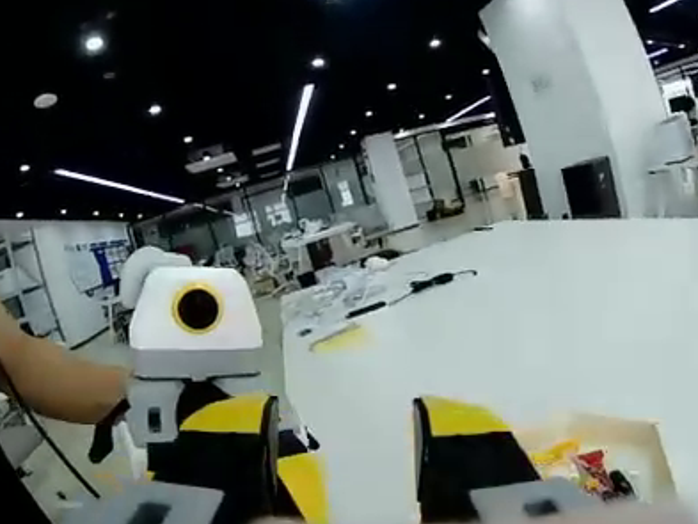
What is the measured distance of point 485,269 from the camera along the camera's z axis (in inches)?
43.12

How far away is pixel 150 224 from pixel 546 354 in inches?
251.48

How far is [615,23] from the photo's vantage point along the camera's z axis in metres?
2.044

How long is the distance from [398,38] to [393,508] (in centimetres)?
411.7

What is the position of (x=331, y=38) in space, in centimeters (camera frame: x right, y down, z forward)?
(-17.2, -218.0, 319.5)

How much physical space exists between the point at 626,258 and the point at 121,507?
993 millimetres

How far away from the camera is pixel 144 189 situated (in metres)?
5.147

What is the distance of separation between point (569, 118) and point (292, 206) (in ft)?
13.908

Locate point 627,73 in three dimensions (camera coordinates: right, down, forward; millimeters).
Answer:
(2255, -1452, 2098)

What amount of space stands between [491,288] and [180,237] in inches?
227.95

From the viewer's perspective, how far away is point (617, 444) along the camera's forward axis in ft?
0.889

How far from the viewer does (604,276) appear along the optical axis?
27.48 inches

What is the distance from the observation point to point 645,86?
7.013ft

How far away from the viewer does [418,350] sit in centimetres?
70.2

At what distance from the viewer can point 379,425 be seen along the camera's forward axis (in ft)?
1.640

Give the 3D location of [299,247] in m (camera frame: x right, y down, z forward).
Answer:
(-0.735, -0.207, 5.510)

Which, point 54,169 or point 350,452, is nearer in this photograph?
point 350,452

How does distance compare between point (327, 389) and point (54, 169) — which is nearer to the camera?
point (327, 389)

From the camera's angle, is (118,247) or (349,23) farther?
(118,247)

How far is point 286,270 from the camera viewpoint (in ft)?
18.487

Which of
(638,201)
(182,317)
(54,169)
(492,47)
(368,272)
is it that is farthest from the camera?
(54,169)

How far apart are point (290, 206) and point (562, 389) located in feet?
18.232

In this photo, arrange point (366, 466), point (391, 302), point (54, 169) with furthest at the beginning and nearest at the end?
point (54, 169), point (391, 302), point (366, 466)
